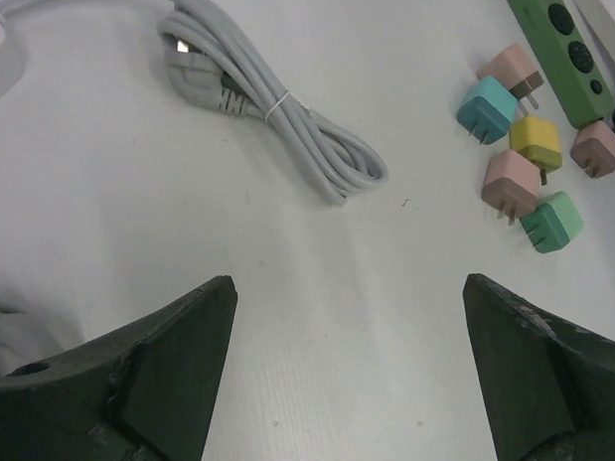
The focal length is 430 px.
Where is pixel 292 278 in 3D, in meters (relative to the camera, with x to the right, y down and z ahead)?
(-0.009, 0.031, 0.279)

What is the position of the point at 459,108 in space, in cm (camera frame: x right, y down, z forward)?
(13.3, -10.7, 36.4)

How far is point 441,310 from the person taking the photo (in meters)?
0.315

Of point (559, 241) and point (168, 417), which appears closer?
point (168, 417)

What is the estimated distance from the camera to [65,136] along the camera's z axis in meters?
0.253

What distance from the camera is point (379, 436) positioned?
27.4 centimetres

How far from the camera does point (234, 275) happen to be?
0.267 m

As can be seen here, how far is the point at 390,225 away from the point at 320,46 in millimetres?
149

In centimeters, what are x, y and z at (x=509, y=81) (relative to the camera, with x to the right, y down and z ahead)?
(18.0, -13.3, 36.5)

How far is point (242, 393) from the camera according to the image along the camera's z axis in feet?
0.828

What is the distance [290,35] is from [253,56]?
0.075 meters

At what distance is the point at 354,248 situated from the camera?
300 millimetres

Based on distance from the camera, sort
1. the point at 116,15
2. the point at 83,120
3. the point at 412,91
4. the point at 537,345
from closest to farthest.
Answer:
the point at 537,345, the point at 83,120, the point at 116,15, the point at 412,91

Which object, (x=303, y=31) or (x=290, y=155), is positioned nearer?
(x=290, y=155)

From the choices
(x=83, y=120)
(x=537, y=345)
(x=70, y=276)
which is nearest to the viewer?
(x=537, y=345)

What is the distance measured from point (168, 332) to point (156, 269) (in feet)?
0.531

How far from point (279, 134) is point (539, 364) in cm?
24.6

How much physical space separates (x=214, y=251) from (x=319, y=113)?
12.9 centimetres

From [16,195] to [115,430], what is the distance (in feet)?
0.668

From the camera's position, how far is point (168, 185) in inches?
10.47

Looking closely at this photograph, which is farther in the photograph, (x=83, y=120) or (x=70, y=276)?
(x=83, y=120)

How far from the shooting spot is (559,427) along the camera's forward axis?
0.252ft

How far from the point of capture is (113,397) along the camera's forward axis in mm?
78
